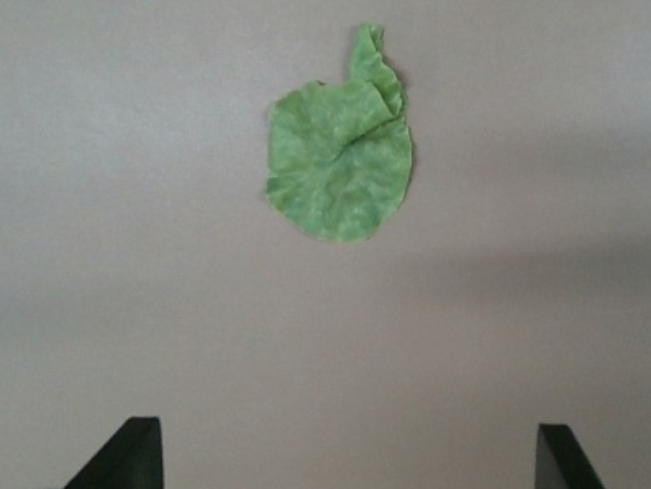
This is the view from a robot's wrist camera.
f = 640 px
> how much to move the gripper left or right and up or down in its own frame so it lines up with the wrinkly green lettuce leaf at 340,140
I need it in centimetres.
2.5 centimetres left and 8.8 centimetres up
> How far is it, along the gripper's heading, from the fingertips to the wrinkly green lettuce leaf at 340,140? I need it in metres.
Roughly 0.282 metres
